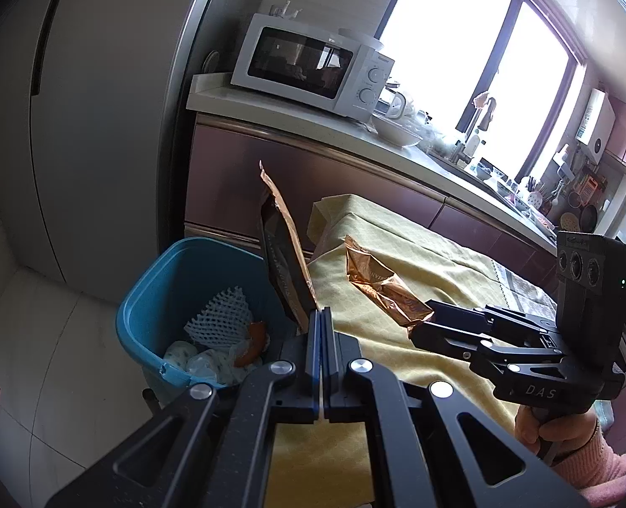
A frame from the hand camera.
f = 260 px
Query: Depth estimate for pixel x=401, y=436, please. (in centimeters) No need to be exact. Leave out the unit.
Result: 5
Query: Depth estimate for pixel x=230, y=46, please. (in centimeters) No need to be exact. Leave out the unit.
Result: 57
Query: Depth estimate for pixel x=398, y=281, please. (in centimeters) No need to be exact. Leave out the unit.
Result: 18
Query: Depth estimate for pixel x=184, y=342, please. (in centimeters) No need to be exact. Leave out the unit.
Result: 37
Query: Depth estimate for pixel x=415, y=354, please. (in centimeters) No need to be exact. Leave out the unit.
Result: 24
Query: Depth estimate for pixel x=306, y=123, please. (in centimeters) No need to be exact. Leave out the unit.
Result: 54
